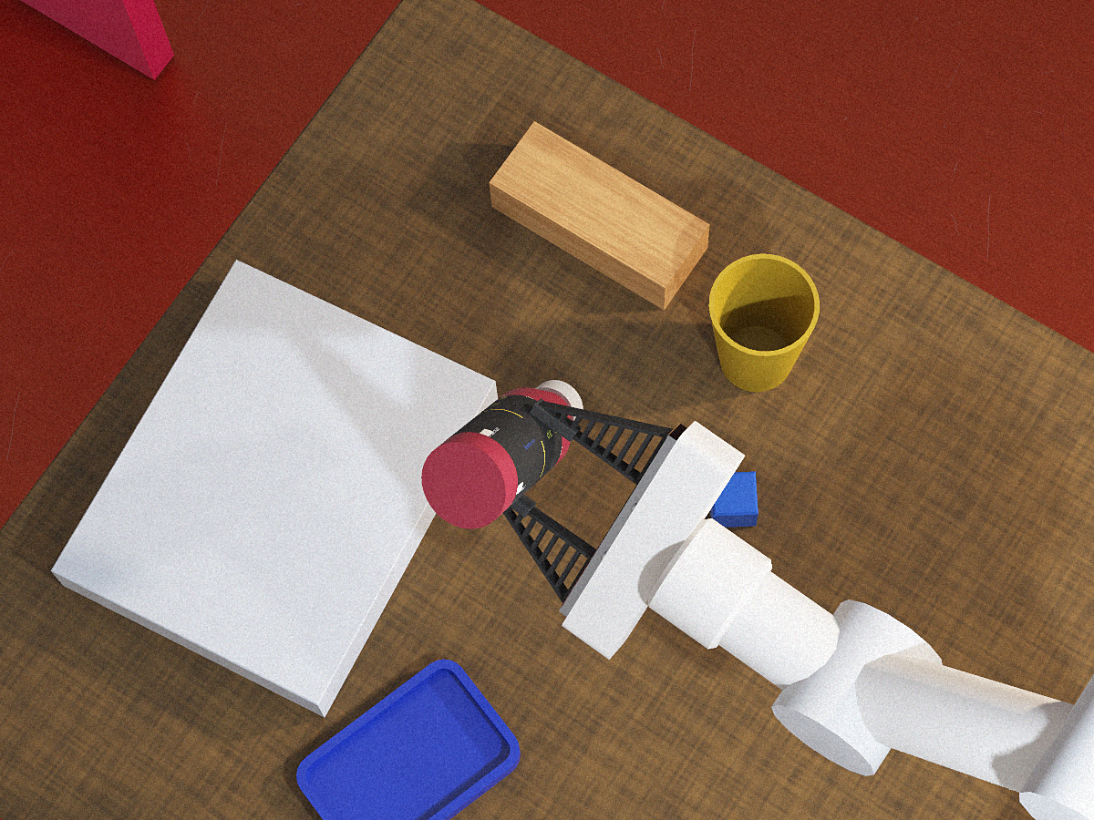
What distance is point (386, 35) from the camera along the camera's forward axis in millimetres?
1557

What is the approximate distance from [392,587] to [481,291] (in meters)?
0.204

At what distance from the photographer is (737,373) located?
1433mm

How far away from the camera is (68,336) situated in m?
2.412

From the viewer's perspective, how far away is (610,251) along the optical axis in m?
1.460

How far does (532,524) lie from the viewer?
1.233m

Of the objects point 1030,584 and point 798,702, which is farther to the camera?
point 1030,584

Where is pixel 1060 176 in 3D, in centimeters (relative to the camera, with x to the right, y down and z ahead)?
(53.4, -24.3, 243.9)

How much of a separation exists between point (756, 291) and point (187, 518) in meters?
0.372

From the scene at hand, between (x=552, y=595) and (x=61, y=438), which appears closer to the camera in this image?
(x=552, y=595)

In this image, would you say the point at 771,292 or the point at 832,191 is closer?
the point at 771,292

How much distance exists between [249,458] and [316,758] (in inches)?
7.32

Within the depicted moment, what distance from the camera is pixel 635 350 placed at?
1.477 m

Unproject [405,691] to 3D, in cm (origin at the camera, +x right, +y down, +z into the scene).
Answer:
(-8.4, 16.7, 139.4)

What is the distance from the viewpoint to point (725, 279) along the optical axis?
1.400m

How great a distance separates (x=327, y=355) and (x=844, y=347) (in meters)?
0.323

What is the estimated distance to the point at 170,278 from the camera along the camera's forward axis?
95.67 inches
